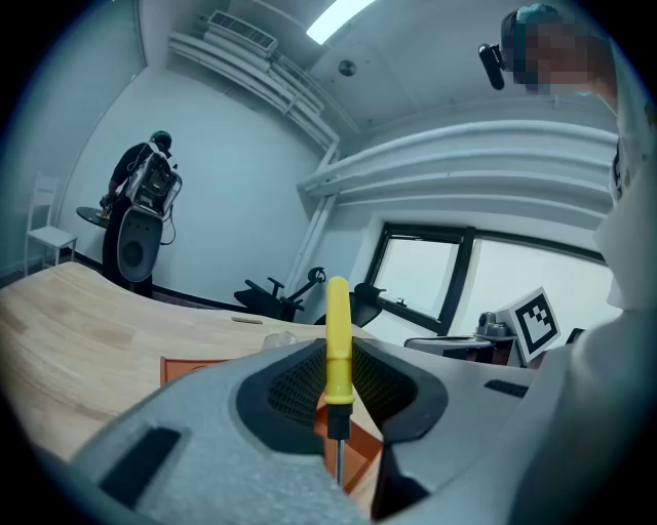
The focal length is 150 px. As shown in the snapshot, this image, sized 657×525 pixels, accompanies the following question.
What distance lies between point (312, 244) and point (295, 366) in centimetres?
185.9

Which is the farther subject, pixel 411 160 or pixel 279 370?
pixel 411 160

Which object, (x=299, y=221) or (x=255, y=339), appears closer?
(x=255, y=339)

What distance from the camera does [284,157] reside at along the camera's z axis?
6.190 feet

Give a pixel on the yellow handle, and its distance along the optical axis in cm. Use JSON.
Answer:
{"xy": [337, 328], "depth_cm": 10.1}

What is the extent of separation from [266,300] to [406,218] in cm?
162.5

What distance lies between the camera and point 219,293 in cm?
166.4

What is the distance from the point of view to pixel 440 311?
109.6cm

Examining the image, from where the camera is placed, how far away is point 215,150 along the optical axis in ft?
4.312

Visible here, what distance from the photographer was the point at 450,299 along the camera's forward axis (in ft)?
3.467

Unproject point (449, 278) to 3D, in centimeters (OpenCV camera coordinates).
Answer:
(101.7, 13.3, 117.0)

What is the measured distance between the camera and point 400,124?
1.548 meters

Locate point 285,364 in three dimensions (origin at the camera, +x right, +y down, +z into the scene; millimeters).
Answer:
(-24, 52, 69)

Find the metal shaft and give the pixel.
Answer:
(338,461)

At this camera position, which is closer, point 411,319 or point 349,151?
point 411,319

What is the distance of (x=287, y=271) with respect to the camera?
7.344 feet

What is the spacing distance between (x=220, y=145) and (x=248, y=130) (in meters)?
0.430

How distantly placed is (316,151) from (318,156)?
0.295 feet

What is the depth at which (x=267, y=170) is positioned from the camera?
178.5cm
